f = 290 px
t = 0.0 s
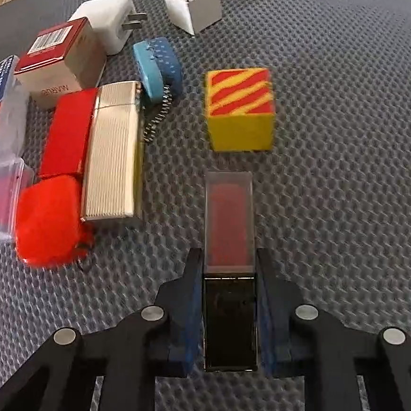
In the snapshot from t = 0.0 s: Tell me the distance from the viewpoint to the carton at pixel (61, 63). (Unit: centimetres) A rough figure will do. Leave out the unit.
14
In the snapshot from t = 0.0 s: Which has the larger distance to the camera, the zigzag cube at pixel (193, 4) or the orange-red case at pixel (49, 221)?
zigzag cube
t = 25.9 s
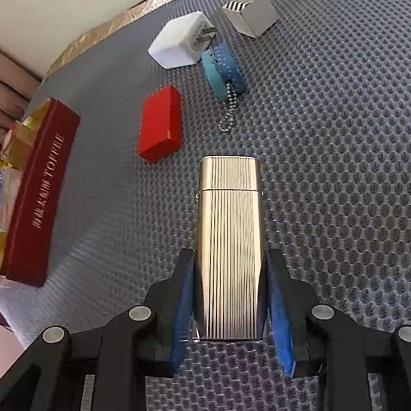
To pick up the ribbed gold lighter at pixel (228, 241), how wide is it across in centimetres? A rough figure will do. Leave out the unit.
3
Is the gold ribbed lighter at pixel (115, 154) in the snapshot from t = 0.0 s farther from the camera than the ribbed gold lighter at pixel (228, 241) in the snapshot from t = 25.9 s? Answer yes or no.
yes
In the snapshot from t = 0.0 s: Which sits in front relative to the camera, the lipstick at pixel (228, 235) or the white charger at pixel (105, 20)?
lipstick
